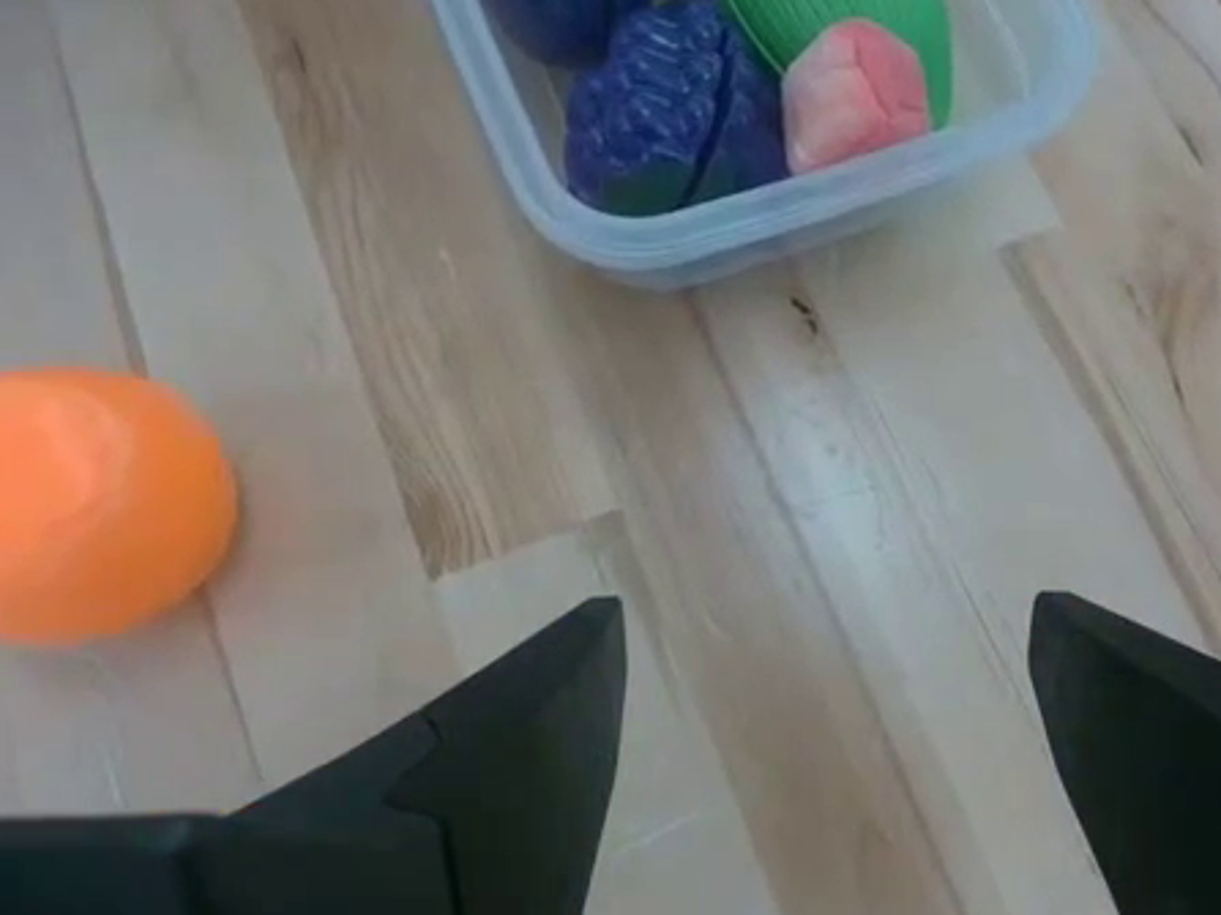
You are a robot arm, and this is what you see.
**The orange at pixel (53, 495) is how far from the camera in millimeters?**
148mm

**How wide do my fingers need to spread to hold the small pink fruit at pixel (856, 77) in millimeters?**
28mm

